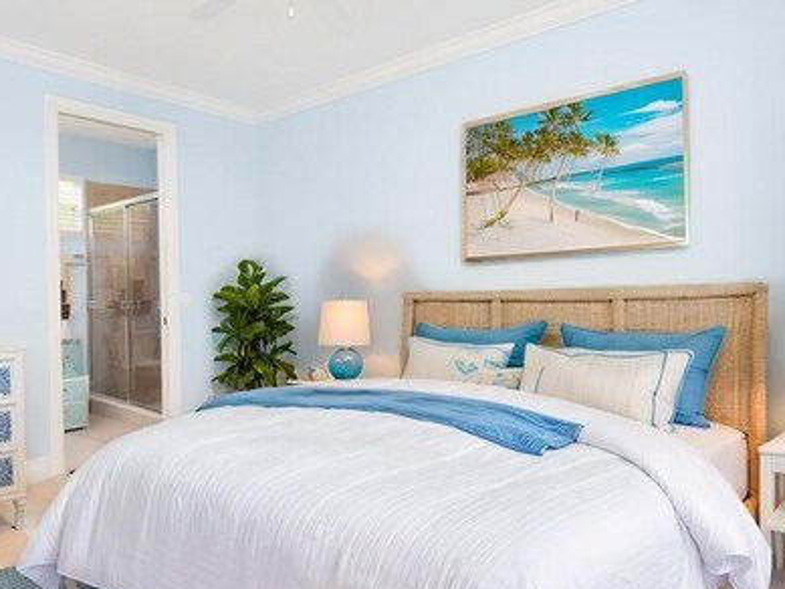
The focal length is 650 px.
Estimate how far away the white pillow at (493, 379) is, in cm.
312.3
